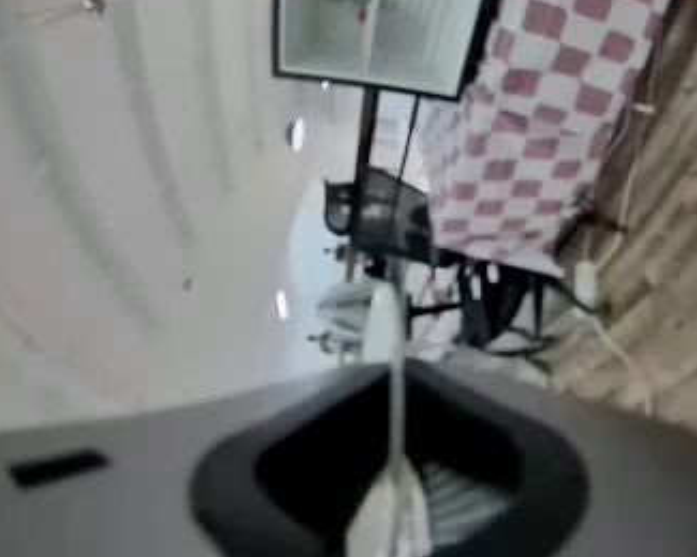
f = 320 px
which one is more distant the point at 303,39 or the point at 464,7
Seen from the camera, of the point at 303,39 and the point at 464,7 the further one is the point at 303,39.
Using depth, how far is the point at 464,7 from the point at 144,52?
The real-world distance between the point at 464,7 and the point at 144,52 is approximately 146.0in.
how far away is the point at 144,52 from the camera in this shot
In camera coordinates, the point at 144,52 has a depth of 105.0in.
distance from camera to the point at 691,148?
Measured from the camera, the point at 691,148 is 23.2in away.
